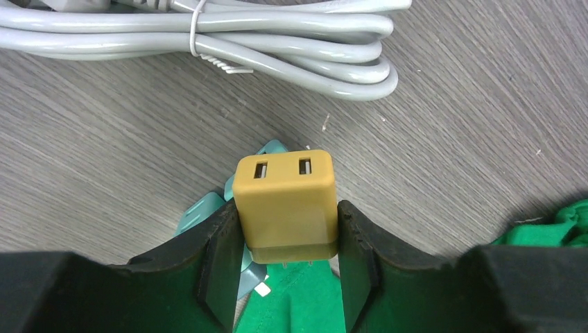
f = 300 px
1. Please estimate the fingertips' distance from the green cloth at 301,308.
8.7 centimetres
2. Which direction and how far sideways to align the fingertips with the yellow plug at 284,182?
left 0.1 centimetres
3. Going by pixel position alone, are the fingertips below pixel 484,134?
yes
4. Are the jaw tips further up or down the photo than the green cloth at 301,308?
up
